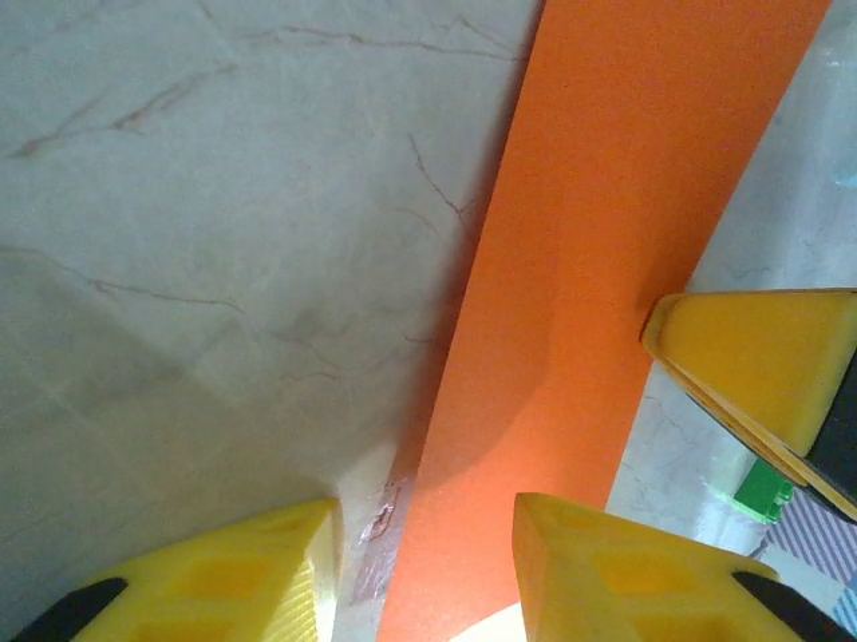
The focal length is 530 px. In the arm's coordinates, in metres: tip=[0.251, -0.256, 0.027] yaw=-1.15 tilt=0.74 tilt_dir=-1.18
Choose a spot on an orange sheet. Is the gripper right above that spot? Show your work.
Orange sheet: pixel (650, 96)
Going straight down, the gripper lands at: (386, 488)
Offset right in the picture ~ 0.067 m
Offset up in the picture ~ 0.066 m
Picture right, in the arm's axes = (cos(yaw), sin(yaw)) = (cos(-1.15), sin(-1.15)) = (0.408, -0.913)
Picture up, in the arm's axes = (-sin(yaw), cos(yaw)) = (0.913, 0.408)
Move = offset right * picture right + offset up * picture up = 0.067 * (0.408, -0.913) + 0.066 * (0.913, 0.408) = (0.088, -0.034) m
Goal = tip + move = (0.251, -0.256) + (0.088, -0.034) = (0.339, -0.290) m
Length of the move = sqrt(0.088**2 + (-0.034)**2) = 0.094 m
Lined up (within 0.02 m)? 0.094 >= 0.02, so no
